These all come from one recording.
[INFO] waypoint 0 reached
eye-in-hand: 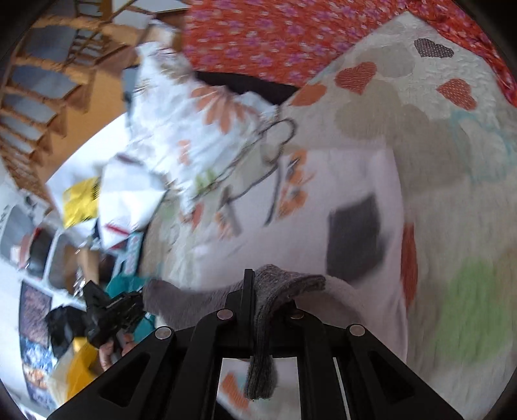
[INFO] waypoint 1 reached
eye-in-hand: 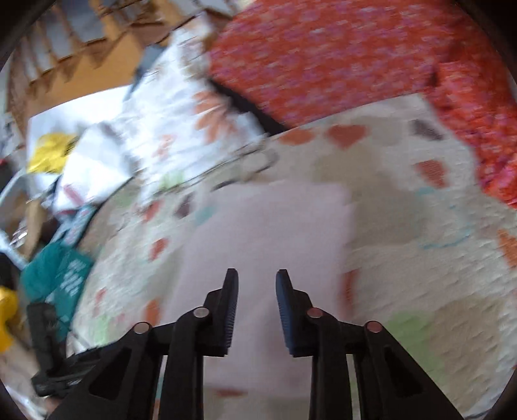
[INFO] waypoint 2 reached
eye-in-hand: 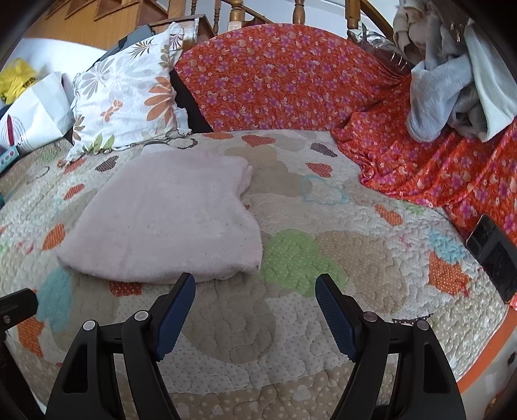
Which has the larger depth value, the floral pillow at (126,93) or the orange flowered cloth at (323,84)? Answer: The orange flowered cloth.
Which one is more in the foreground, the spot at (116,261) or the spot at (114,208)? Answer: The spot at (116,261).
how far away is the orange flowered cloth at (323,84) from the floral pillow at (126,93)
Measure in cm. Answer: 60.3 cm.
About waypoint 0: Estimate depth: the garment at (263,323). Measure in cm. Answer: 7.7 cm.
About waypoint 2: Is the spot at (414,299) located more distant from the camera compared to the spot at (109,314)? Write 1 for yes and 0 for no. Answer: 1
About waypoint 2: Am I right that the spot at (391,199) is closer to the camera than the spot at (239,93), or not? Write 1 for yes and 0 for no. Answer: 1
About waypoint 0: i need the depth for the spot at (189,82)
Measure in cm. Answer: 35.9 cm.
